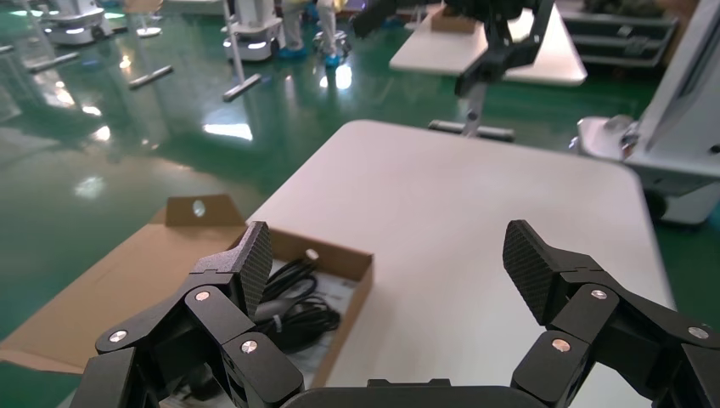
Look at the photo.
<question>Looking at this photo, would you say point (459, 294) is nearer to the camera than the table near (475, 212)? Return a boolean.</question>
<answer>true</answer>
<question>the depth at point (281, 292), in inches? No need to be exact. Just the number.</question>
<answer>19</answer>
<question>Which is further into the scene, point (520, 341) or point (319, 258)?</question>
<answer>point (319, 258)</answer>
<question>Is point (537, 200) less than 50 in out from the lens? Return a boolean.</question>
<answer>true</answer>
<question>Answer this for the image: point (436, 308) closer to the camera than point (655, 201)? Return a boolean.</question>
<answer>true</answer>
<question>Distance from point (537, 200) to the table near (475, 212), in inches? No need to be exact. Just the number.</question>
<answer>4</answer>
